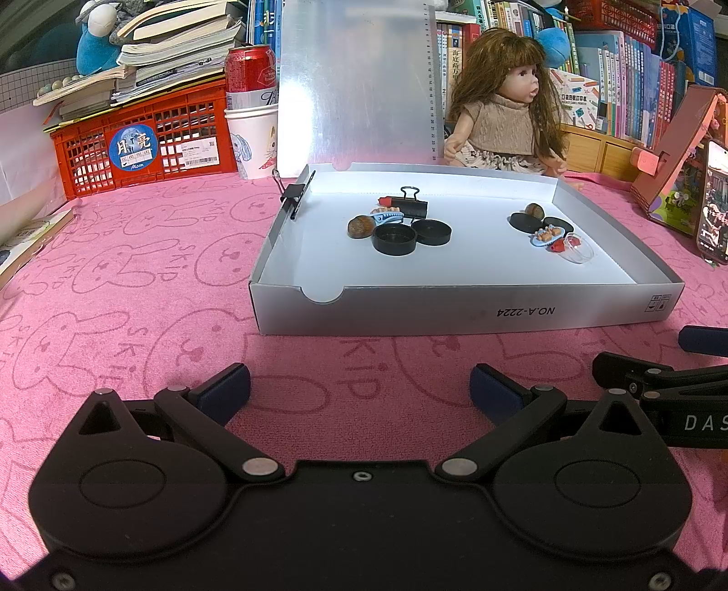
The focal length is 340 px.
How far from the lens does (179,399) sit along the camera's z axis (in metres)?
0.08

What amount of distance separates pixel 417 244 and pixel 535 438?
20.2 cm

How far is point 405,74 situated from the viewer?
1.306ft

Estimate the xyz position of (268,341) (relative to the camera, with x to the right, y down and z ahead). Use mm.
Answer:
(-50, 30, 176)

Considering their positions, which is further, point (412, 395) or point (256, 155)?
point (256, 155)

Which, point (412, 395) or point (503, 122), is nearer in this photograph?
point (412, 395)

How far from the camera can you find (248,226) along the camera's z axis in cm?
29.3

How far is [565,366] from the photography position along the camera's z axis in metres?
0.16

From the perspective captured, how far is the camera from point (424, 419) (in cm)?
13.9

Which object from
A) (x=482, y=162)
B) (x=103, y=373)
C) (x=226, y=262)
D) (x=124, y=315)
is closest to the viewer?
(x=103, y=373)

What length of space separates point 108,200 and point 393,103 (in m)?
0.44

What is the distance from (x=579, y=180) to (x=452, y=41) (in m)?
0.31

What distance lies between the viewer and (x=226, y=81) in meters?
0.34

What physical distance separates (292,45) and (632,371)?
49.1 cm

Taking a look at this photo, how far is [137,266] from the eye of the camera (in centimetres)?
24.0

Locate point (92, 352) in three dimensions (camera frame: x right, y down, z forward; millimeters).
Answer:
(-169, 41, 160)

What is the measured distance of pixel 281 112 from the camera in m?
0.38

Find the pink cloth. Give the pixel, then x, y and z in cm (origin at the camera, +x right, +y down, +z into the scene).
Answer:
(137,273), at (-18.1, -1.0, 23.1)
